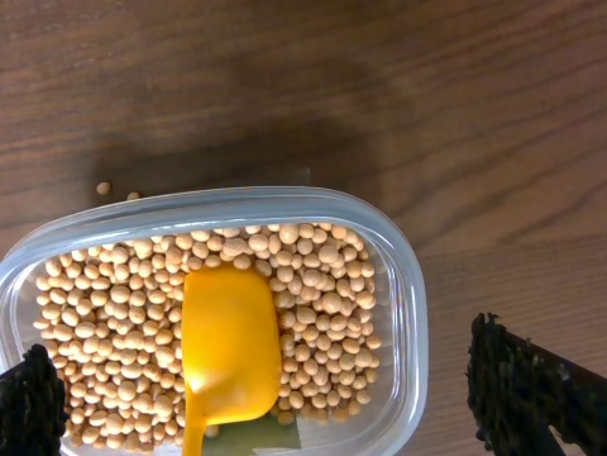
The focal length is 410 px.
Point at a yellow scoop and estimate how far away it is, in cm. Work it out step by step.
Pixel: (232, 354)
Endpoints: (230, 267), (232, 421)
Span in pixels = √((232 - 230)² + (421 - 267)²) = 154 px
Actual span ≈ 6.0 cm
Depth = focal length × actual span / span in pixels = 410 × 6.0 / 154 = 16.0 cm
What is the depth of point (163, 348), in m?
0.167
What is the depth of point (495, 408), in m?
0.073
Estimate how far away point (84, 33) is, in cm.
18.9
